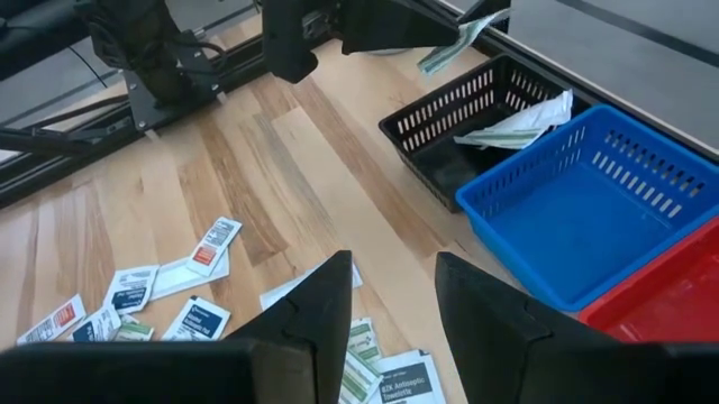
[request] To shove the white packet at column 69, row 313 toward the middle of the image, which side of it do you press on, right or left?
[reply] left
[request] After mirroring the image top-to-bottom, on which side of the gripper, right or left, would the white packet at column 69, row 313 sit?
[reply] left
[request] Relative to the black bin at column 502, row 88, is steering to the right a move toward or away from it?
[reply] toward
